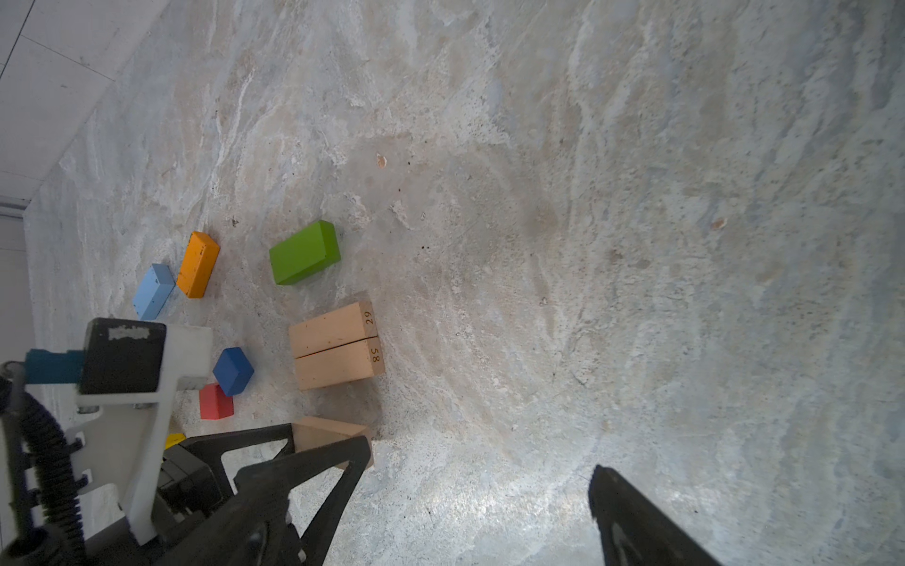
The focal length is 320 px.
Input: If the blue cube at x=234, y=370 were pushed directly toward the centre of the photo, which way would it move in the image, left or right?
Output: right
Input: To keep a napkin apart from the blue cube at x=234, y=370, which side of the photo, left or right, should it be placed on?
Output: right
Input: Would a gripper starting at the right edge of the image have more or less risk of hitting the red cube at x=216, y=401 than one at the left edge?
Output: less
